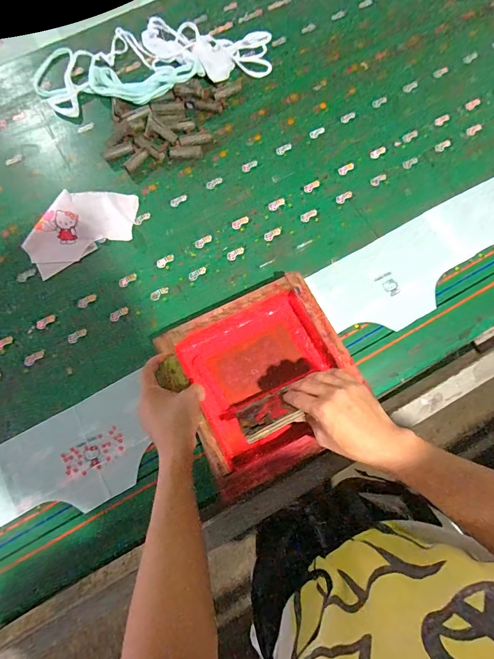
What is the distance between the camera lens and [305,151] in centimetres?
69.2

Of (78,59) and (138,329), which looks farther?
(78,59)

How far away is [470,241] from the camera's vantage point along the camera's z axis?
63.5 cm

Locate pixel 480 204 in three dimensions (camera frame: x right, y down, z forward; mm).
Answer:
(427, -229, 655)

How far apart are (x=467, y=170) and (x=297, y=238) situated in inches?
13.79

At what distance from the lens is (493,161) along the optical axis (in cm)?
67.0

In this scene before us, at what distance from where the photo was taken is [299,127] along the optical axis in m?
0.70

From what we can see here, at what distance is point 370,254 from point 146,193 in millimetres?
425

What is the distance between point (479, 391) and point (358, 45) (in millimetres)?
1216

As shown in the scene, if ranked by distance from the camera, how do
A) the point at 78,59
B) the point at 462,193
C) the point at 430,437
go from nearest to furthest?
the point at 462,193 → the point at 78,59 → the point at 430,437

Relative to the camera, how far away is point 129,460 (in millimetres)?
546

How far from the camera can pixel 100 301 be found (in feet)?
2.03

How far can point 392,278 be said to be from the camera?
610 mm

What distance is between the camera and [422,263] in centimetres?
62.1

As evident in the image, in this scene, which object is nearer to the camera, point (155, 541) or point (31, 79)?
point (155, 541)

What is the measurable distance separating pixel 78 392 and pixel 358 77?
2.659 ft

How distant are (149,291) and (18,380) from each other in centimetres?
25.5

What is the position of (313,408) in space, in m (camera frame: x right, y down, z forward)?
(0.079, 0.093, 0.420)

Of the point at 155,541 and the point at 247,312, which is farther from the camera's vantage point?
the point at 247,312

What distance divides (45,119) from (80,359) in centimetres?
51.1

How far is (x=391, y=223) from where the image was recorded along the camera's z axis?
0.64m

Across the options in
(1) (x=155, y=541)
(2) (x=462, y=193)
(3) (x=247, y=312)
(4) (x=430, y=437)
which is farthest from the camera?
(4) (x=430, y=437)

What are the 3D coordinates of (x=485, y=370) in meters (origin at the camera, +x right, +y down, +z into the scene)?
(0.376, 0.064, 0.566)
